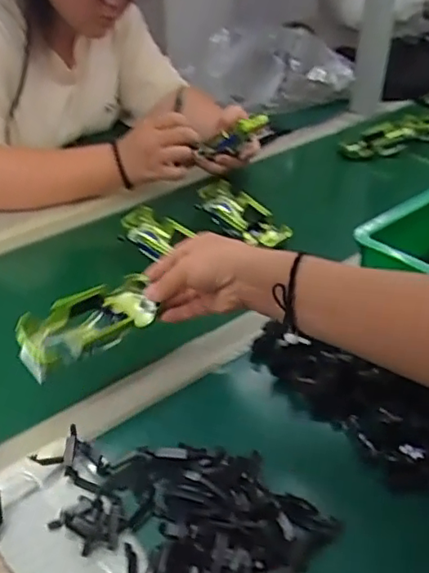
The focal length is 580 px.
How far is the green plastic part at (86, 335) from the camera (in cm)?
52.1
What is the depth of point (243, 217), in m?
0.748
